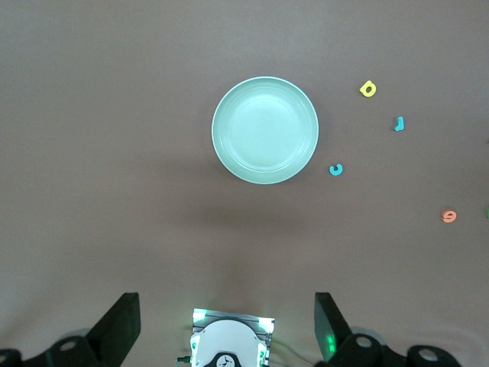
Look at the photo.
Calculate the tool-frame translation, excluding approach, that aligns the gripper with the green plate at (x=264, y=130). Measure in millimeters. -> The alignment correction needed for the green plate at (x=264, y=130) in gripper coordinates is 43 mm to the right and 134 mm up.
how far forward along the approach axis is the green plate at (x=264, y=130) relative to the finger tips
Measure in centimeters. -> Ignoring sideways offset, the green plate at (x=264, y=130) is ahead of the fingertips along the tool axis by 41.3 cm.
